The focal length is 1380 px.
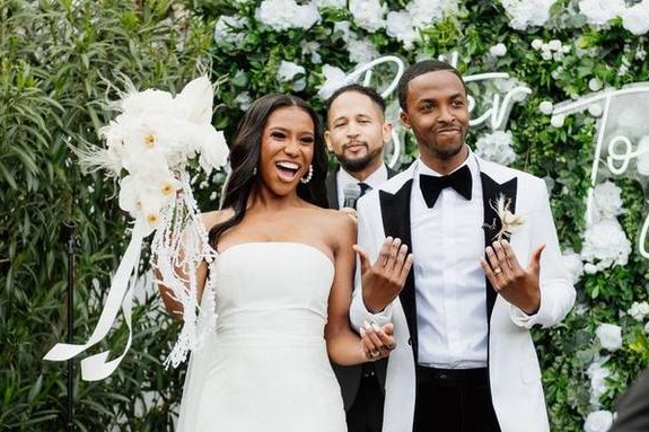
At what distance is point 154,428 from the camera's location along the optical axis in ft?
20.3

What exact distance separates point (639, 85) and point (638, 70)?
2.8 inches

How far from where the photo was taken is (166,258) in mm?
4786

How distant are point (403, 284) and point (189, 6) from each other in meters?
2.39

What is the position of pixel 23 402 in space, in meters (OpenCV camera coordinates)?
(-1.26, 0.78, 5.76)

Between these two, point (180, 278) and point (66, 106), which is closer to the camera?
point (180, 278)

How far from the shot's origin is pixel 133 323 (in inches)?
239

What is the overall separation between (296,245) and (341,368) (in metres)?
0.71

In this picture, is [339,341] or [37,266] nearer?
[339,341]

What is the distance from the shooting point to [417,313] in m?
4.78

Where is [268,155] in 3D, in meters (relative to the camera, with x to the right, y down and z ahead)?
(-0.20, -0.21, 4.80)

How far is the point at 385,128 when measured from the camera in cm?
564

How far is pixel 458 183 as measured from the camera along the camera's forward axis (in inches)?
191

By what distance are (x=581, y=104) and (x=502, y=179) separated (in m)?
1.25

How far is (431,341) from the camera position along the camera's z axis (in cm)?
474

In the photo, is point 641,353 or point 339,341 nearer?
point 339,341

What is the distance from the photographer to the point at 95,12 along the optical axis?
5967 millimetres

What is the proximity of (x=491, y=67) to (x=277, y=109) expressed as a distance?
1.59 metres

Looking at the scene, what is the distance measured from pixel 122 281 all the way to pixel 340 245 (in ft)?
2.60

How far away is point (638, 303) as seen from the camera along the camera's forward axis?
233 inches

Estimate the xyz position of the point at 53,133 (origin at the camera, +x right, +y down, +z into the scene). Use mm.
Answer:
(-1129, -343, 5793)
